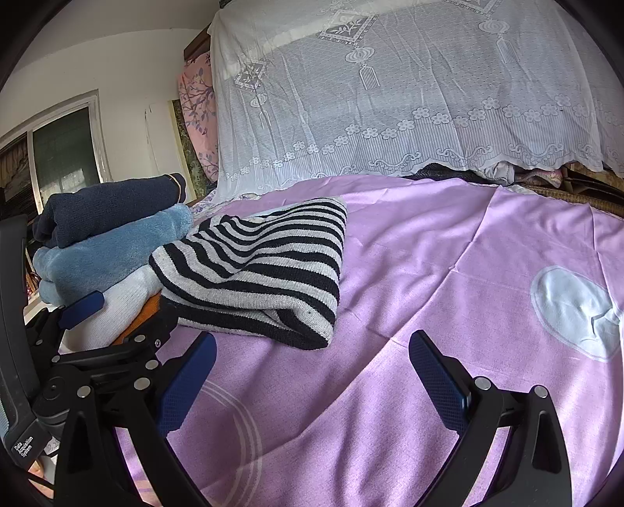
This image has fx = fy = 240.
[request] distance camera the point at (253,417)
[reply] 14.5 centimetres
[request] distance camera the point at (446,385)
[reply] 7.1 centimetres
[request] distance camera the point at (493,286)
[reply] 20.7 centimetres
[request] distance camera the point at (443,410)
[reply] 7.0 centimetres
[request] distance camera the point at (518,270)
[reply] 21.6 centimetres
[request] distance camera the point at (447,218)
[reply] 38.1 centimetres
[request] please estimate depth for the point at (272,107)
[reply] 78.1 centimetres
[request] Could you tell me how far apart the point at (446,385) and the point at (447,218) really are?
[reply] 38.7 centimetres
